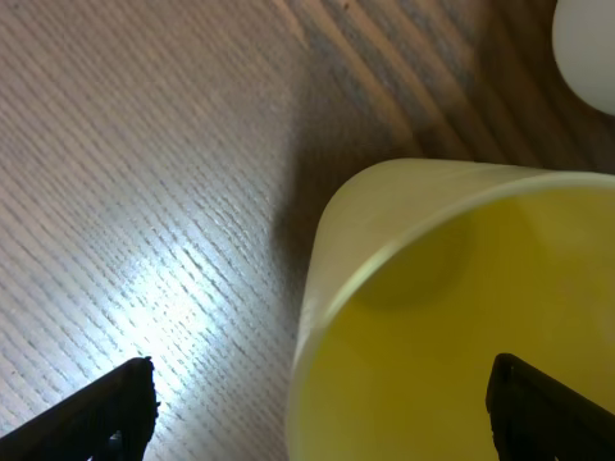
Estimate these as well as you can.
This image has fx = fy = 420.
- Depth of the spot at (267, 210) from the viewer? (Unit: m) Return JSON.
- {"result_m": 0.148}
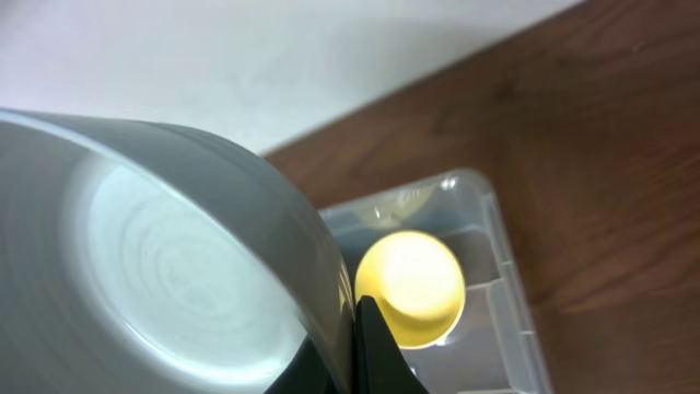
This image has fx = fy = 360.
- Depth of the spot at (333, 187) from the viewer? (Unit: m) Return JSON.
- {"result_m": 0.541}
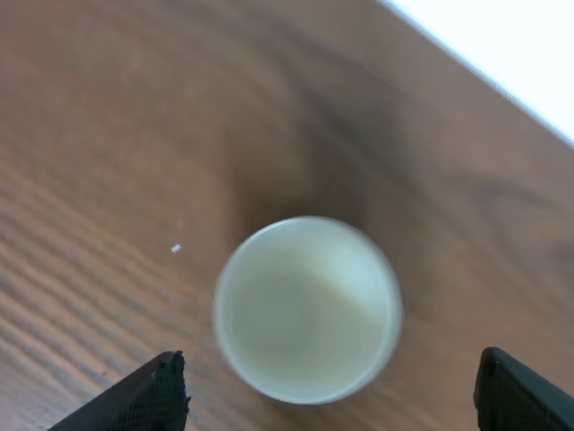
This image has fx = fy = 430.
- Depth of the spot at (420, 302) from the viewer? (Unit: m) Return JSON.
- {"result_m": 0.278}
